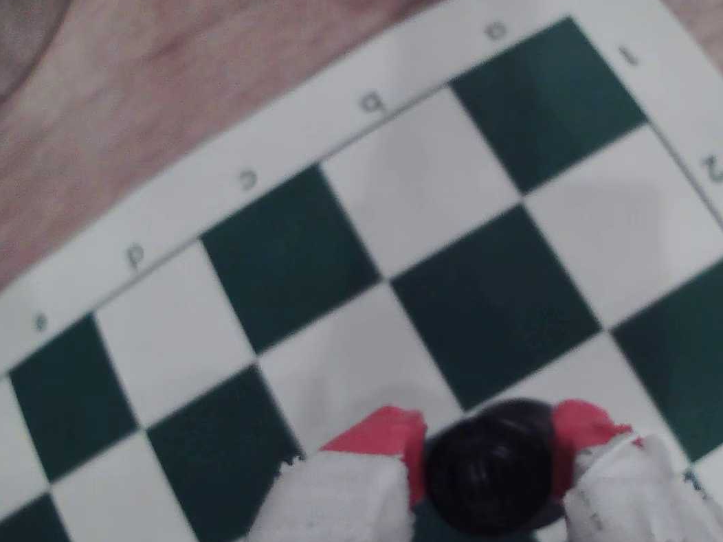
<question>hey which is further back, the surface at x=344, y=158 or the surface at x=27, y=126</question>
<answer>the surface at x=27, y=126</answer>
<question>What's the distance between the surface at x=27, y=126 and the surface at x=0, y=235?</question>
<answer>0.037 m</answer>
<question>I want to know how far the surface at x=433, y=220 is from the camera.</question>
<answer>0.202 m</answer>
<question>Distance from the surface at x=344, y=158 to the surface at x=39, y=186?</question>
<answer>0.099 m</answer>
<question>Which is closer to the camera if you compare the surface at x=715, y=479 and the surface at x=0, y=235?</question>
<answer>the surface at x=715, y=479</answer>
